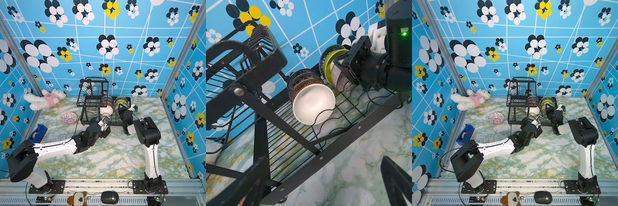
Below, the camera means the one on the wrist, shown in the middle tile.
The dish rack seen at (339, 141) within 0.09 meters of the fingers' ends? True or false? -> false
Looking at the gripper, is the white bowl seen at (312, 105) off to its left or its right? -> left
Relative to my fingertips, how far to the side is the ribbed bowl seen at (339, 80)? -> right by 0.047 meters
Along the gripper's pointing direction, how far is the fingertip plane from the ribbed bowl seen at (339, 80)? -> ~0.239 meters
How far does the hand need to go straight ahead to be even with the white bowl seen at (312, 105)? -> ~0.244 meters
